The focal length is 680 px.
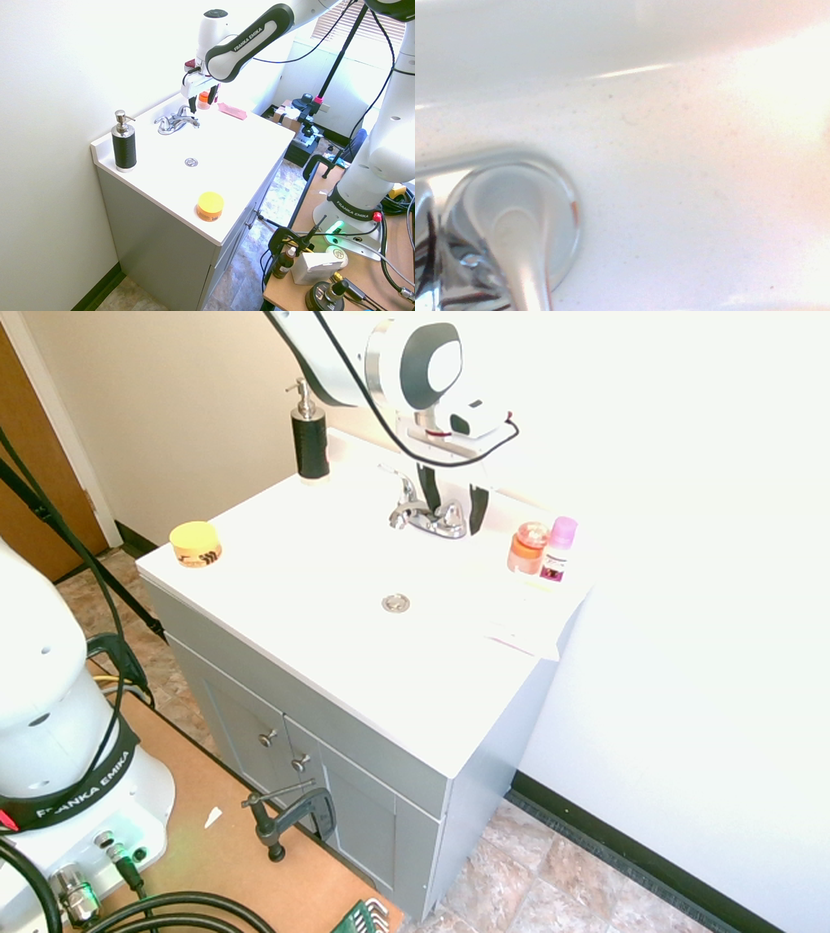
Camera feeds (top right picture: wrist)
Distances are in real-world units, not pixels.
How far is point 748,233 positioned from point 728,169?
0.071ft

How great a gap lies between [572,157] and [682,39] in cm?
5.4

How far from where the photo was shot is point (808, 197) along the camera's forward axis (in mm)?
231

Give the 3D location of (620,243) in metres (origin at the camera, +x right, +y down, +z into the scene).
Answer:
(-0.001, 0.028, 0.218)

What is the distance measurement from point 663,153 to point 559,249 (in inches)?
1.81

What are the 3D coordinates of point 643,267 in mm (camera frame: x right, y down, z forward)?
(7, 35, 218)

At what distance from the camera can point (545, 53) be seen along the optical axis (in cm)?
21.8

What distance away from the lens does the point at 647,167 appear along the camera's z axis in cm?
22.2

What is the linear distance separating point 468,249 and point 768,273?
99 mm

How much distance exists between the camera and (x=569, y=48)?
21.9 cm

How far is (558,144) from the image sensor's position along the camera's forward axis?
0.22m

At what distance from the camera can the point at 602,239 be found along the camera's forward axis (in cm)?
21.7

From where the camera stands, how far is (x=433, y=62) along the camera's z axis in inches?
8.26

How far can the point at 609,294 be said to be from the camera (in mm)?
215

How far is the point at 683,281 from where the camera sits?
220 mm

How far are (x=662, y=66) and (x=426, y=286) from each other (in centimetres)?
10.3

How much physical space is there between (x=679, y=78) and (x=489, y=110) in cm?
6.4

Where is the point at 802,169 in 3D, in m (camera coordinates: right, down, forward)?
(0.060, 0.005, 0.232)
